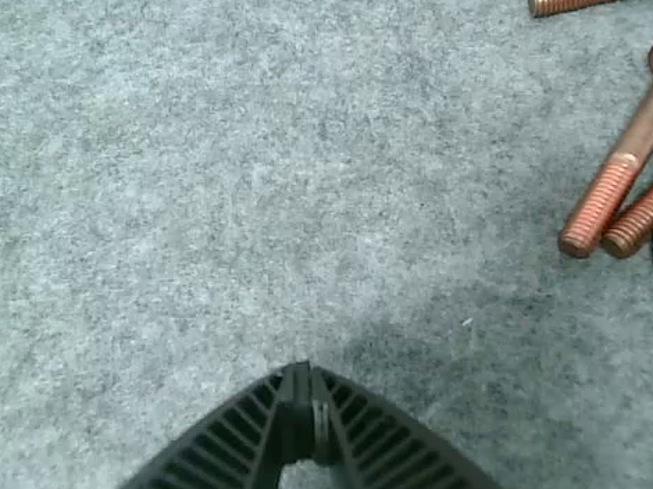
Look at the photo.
Give me the range from the camera to the point at (242, 456). Report lengths in inches. Digits only.

4.1

Give me the range from the camera to the point at (43, 421). Report lengths in inches. Digits only.

6.5

Give me the range from the camera to the point at (531, 64). Report lengths in inches. Digits only.

7.7

Give me the range from the camera to the point at (410, 145). Report lengths in inches. Digits only.

7.4

Give me the range from the camera to the point at (375, 104). Report lengths in inches. Digits only.

7.7

Give me the range from the camera to the point at (605, 243). Report lengths in inches. Digits only.

6.5

distance the point at (605, 243) and the point at (375, 104)
Report lengths in inches. Digits only.

3.1

